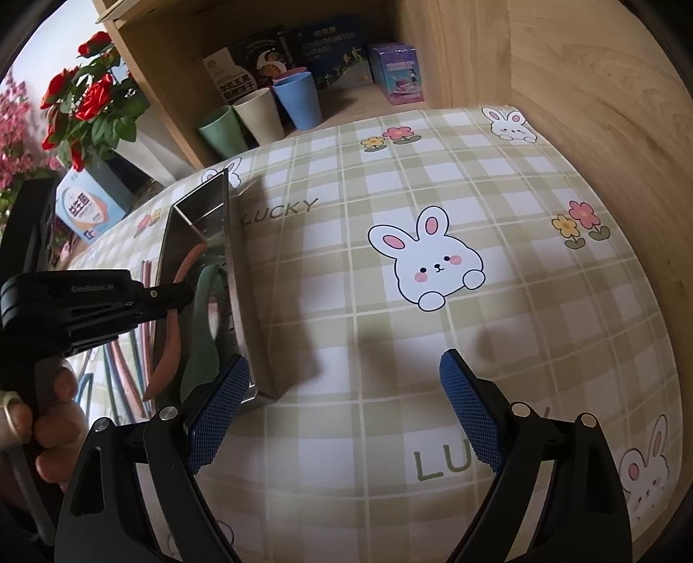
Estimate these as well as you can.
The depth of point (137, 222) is 41.4 cm.
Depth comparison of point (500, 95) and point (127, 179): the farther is point (127, 179).
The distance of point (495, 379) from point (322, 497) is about 13.3 cm.
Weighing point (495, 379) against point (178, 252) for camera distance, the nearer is point (495, 379).
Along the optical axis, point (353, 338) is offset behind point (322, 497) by 5.4 cm.
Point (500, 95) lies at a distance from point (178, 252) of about 52.0 cm.
